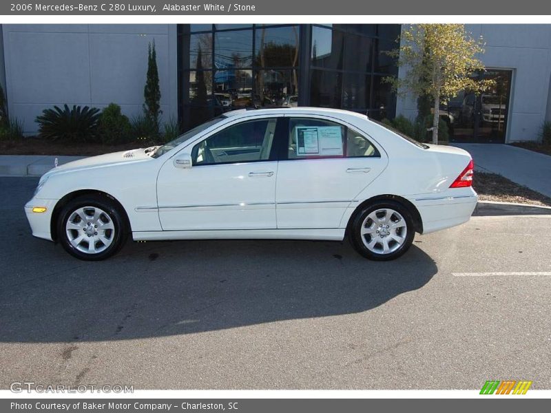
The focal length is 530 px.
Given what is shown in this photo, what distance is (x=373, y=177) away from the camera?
18.5 feet

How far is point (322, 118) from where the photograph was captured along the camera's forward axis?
18.9 ft

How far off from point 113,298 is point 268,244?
225 cm

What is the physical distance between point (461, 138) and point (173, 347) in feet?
48.8

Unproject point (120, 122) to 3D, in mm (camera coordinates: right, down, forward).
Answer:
(-4149, -2236, 14109)

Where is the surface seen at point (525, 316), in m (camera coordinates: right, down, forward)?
(2.11, 0.93, 4.46)

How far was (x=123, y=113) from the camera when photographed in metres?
15.7

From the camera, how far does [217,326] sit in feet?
13.8

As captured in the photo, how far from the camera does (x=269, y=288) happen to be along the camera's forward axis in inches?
200

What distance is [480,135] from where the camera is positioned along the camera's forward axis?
16.9 meters

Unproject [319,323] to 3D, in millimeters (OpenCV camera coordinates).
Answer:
(355, 953, 4285)

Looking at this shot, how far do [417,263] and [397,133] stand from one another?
4.89ft

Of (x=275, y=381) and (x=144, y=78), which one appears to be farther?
(x=144, y=78)

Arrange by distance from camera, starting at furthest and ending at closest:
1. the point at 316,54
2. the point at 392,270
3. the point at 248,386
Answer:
the point at 316,54 > the point at 392,270 > the point at 248,386

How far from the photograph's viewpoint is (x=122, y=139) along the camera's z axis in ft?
46.9

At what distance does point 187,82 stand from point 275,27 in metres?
3.19

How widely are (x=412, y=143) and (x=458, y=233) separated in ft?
6.34

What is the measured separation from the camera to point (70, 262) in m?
5.72

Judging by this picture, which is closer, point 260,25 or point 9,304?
point 9,304

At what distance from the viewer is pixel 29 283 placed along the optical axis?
5078 millimetres

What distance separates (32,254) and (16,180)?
5.21 m

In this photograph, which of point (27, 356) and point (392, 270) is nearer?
point (27, 356)

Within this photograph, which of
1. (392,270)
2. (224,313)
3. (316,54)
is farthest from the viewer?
(316,54)
